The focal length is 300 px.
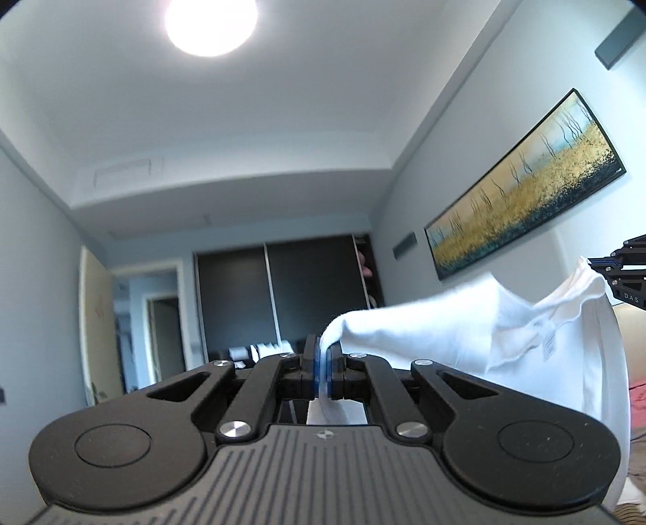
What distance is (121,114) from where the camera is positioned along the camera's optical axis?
59.27 inches

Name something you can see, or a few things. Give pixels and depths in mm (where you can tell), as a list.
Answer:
- pale open door (94, 318): 1808 mm
- dark sliding-door wardrobe (279, 299): 2676 mm
- round white ceiling lamp (210, 25): 1108 mm
- white cotton T-shirt (464, 323)

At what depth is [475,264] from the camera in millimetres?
1580

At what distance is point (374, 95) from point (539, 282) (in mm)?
1641

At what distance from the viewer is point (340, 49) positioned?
1.481m

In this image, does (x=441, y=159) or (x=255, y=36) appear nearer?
(x=255, y=36)

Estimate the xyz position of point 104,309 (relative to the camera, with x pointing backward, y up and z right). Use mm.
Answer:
(-2043, -320, -1887)

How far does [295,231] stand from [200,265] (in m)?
0.954

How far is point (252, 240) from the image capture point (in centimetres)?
273.5

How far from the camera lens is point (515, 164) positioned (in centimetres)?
115.5

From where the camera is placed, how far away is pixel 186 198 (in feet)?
6.868

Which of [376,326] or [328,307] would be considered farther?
[328,307]

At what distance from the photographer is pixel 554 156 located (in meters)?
0.930

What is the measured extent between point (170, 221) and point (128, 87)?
122.9 cm

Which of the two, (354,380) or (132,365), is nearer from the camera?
(354,380)

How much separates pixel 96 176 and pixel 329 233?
2182mm

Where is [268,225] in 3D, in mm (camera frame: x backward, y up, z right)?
(-2810, 429, -557)

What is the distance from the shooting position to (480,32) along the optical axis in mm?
1018
